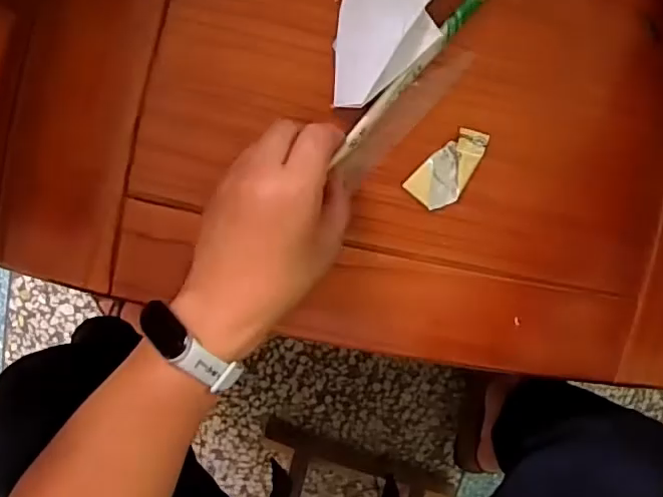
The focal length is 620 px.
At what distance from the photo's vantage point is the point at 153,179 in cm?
40.0

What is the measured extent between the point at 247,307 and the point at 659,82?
13.33 inches

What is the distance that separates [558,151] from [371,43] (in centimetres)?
15.3

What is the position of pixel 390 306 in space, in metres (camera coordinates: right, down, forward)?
(0.041, 0.041, 0.429)

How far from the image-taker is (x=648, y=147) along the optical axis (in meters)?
0.415

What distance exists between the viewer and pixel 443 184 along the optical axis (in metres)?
0.405

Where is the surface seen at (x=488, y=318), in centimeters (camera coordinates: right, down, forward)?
(11.1, 5.1, 43.2)

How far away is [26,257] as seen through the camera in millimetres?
404

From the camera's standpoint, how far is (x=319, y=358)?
83.8 cm

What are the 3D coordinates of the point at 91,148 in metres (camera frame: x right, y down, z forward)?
(-0.165, -0.064, 0.396)

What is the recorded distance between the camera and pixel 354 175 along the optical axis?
404 millimetres

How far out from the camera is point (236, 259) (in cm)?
33.1

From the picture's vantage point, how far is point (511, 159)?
0.409 metres

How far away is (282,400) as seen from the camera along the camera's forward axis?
0.850m
